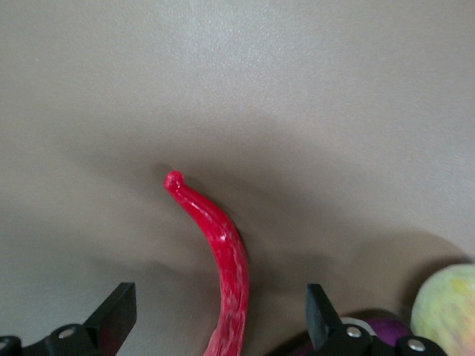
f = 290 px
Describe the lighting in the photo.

Dim and soft, with blurred shadows

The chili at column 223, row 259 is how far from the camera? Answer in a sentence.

Its depth is about 16.5 centimetres.

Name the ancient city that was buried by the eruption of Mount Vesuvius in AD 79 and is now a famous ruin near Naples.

Pompeii

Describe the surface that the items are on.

A plain, smooth grey-beige surface

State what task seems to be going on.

The gripper seems to be getting into position to pick up an item.

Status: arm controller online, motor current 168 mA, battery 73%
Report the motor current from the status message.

168 mA

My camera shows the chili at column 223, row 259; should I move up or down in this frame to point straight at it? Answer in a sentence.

That's a move up.

